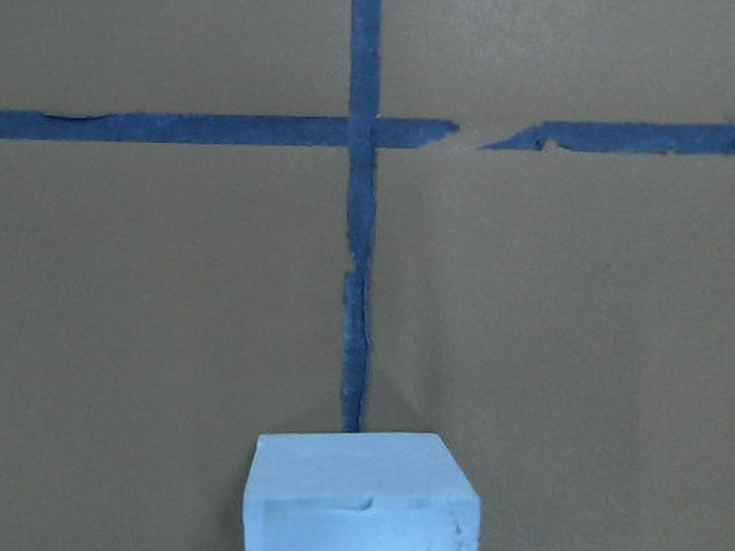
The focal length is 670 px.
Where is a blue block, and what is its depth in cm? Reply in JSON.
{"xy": [359, 518], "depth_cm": 16.6}
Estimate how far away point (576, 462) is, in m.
0.22
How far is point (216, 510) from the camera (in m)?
0.23
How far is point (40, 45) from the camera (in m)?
0.23
